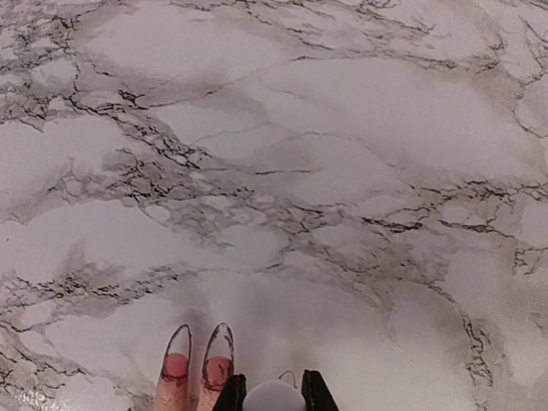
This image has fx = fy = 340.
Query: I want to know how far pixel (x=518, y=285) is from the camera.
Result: 149 millimeters
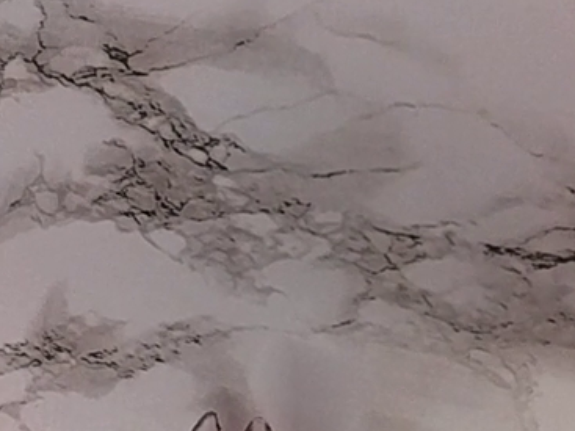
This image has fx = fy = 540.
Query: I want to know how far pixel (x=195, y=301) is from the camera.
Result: 168 millimeters
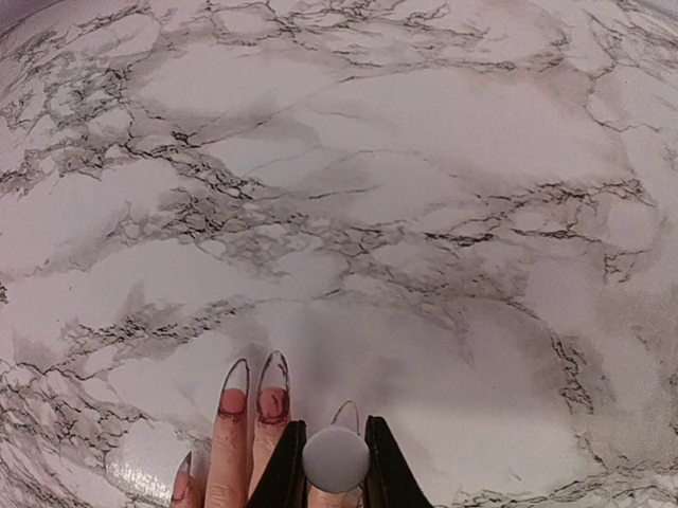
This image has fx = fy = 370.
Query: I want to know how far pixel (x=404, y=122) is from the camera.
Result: 169 millimeters
